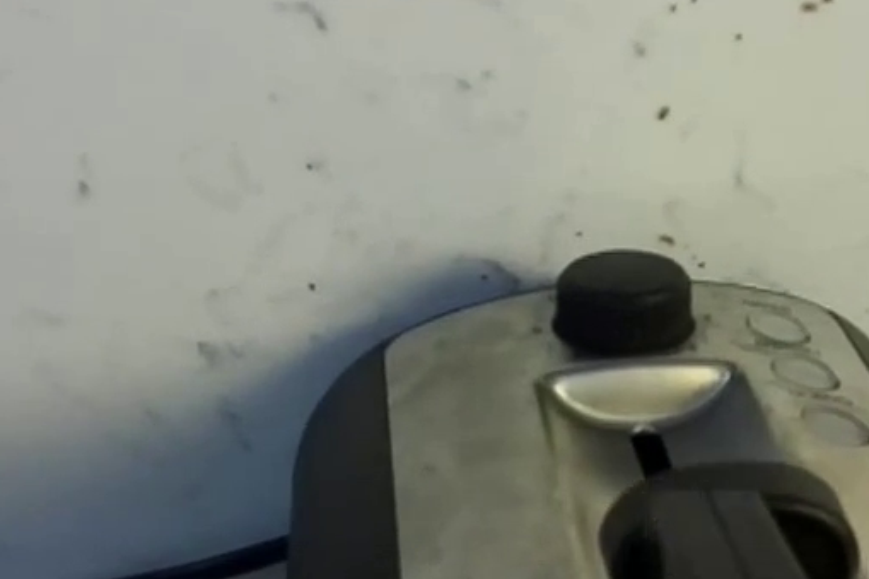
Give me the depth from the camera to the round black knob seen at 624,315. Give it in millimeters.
266 mm
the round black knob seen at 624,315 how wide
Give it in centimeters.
3 cm
